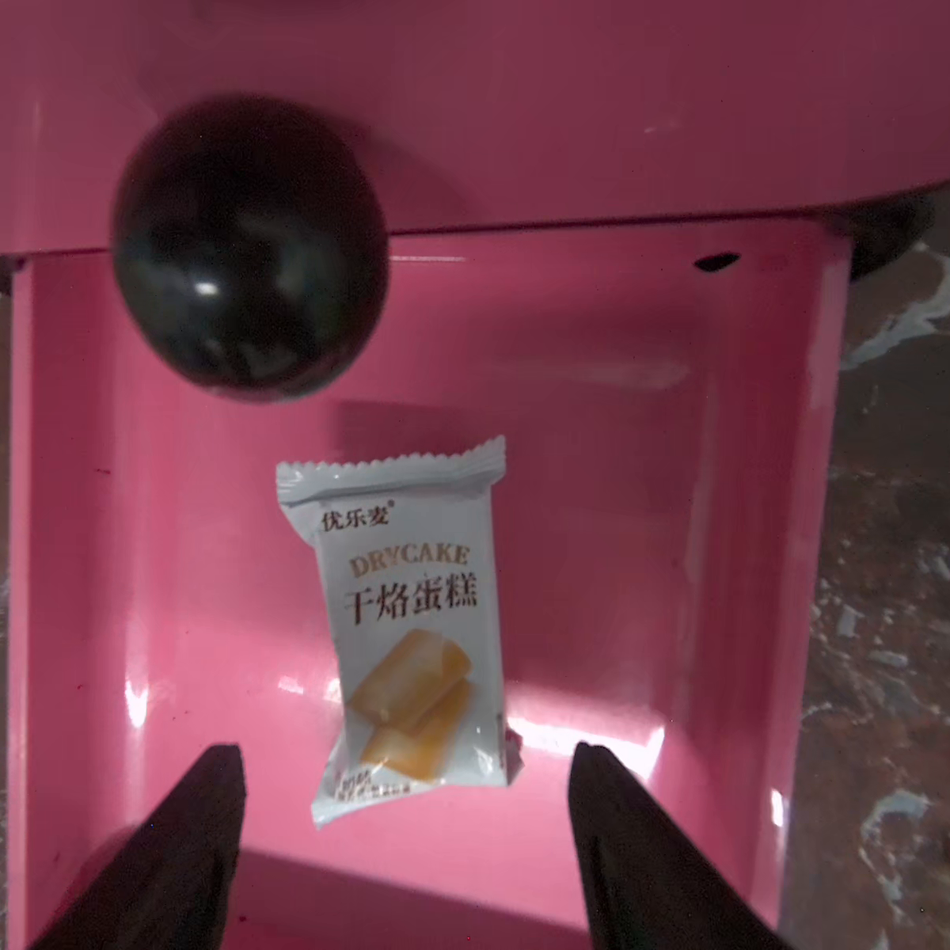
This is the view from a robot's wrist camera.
<question>Do you know how far the fingertips are from the white packet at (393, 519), in cm? No need to be exact.</question>
<answer>5 centimetres</answer>
